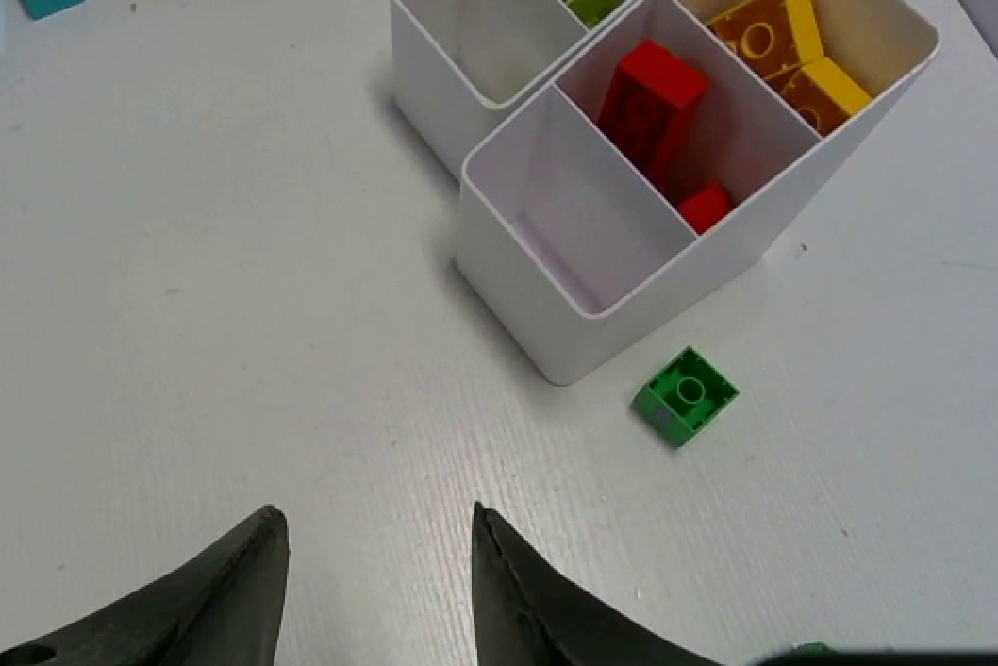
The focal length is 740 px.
the red lego at (x=655, y=93) fingertip range (millimeters): 227
the white container at (x=574, y=251) offset from the gripper tips along pointing direction (millimeters): 221
the white container at (x=574, y=251) lateral displacement from the jaws (millimeters; positive means right): 86
the small green brick at (x=687, y=393) forward offset from fingertips along the tool axis (millimeters): 158
the small green brick at (x=687, y=393) side-to-side offset from the jaws (millimeters; positive means right): 136
